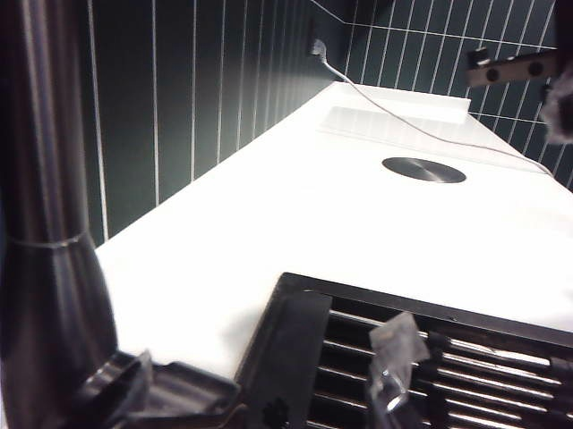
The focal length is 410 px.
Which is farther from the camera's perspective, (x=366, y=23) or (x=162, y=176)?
(x=366, y=23)

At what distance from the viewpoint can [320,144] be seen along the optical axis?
94.1 cm

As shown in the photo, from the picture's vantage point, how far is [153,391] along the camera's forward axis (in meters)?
0.14

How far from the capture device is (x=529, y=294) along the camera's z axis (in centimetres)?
42.6

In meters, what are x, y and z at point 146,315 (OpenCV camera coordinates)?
(-0.117, 0.080, 0.324)

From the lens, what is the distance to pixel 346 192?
2.140 feet

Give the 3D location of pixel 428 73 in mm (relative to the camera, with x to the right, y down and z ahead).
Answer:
(586, -620, 1782)

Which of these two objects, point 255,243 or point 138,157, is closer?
point 138,157

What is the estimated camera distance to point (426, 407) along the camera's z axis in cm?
35.5

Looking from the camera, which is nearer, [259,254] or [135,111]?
[135,111]

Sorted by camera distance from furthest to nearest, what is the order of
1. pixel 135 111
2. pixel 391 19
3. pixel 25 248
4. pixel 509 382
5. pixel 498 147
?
pixel 391 19
pixel 498 147
pixel 509 382
pixel 135 111
pixel 25 248

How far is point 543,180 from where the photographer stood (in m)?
0.86

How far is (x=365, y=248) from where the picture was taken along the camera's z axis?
1.567ft

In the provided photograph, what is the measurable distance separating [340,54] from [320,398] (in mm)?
1646

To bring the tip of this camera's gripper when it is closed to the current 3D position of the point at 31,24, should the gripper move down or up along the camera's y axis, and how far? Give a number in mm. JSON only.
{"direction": "up", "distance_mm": 88}

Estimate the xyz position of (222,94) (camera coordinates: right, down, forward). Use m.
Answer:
(-0.086, -0.146, 0.490)

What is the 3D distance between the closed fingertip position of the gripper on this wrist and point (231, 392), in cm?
6.1

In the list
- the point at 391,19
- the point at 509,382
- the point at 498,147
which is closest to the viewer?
the point at 509,382

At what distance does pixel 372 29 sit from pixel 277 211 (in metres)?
1.50

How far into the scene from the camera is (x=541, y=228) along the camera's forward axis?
0.60 m

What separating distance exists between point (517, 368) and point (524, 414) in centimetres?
4.6

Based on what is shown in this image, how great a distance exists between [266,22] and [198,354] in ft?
1.66

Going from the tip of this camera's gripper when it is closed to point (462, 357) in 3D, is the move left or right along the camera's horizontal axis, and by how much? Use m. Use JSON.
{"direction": "right", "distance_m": 0.154}

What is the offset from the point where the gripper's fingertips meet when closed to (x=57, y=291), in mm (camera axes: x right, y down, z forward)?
(-69, -13, 41)

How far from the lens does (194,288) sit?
36.5cm

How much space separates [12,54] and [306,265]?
0.34 m

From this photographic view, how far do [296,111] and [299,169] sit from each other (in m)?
0.29
